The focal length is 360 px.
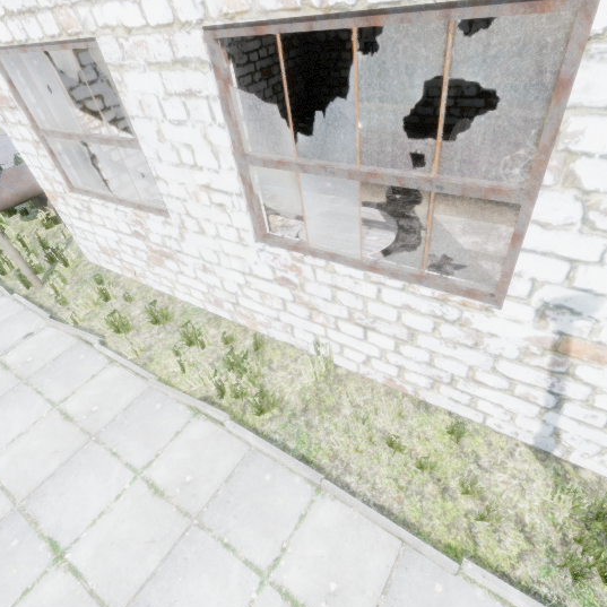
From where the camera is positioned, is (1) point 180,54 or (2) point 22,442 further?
(2) point 22,442

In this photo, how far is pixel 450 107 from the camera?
10825 millimetres

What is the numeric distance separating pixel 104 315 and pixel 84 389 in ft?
4.46

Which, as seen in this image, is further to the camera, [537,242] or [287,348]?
[287,348]

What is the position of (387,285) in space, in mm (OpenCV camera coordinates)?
(884, -175, 3769)

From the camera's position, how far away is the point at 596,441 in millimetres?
3385

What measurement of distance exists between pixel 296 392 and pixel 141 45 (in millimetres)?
4225

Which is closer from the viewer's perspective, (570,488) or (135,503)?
(570,488)

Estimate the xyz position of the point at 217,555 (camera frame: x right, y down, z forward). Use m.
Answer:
(-0.86, 2.56, 3.56)

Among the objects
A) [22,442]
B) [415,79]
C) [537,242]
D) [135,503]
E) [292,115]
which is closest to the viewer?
[537,242]

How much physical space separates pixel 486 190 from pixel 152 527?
181 inches

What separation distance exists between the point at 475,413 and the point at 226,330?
3960 mm

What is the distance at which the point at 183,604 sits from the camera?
3286mm

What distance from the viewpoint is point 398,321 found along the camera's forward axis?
3.99 metres

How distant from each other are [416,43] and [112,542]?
12.9 metres

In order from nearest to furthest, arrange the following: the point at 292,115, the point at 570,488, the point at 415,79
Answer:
the point at 570,488
the point at 415,79
the point at 292,115

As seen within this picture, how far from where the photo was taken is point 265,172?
10.3 m

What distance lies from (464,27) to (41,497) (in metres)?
13.0

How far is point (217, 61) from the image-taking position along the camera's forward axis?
135 inches

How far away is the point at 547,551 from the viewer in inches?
125

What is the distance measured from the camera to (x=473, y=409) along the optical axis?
13.6 ft

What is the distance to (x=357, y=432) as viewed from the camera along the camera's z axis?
4.05 meters

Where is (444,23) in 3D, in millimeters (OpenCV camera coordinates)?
(3738, -7311, 9800)
